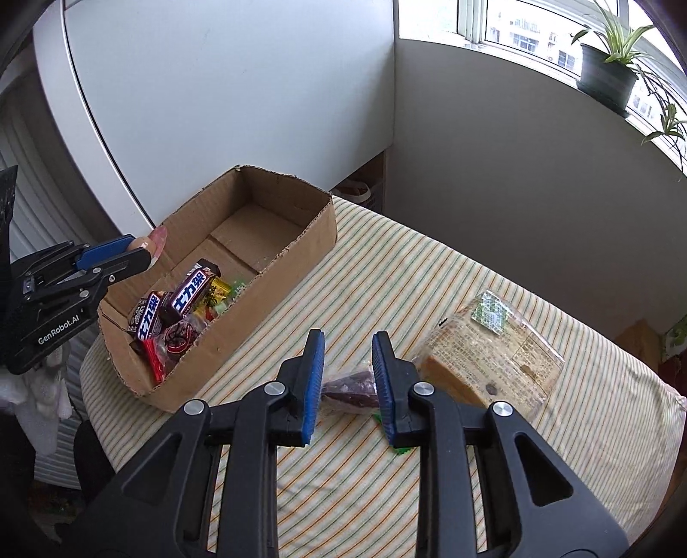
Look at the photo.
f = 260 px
The distance between the camera and the striped tabletop located at column 387, row 292 comes out to 25.0 cm.
The distance between the camera and the purple-wrapped snack located at column 350, row 389 comes out to 17.7 cm.
Between the surface at column 422, row 149 and the surface at column 285, row 347, the lens is nearest to the surface at column 285, row 347.
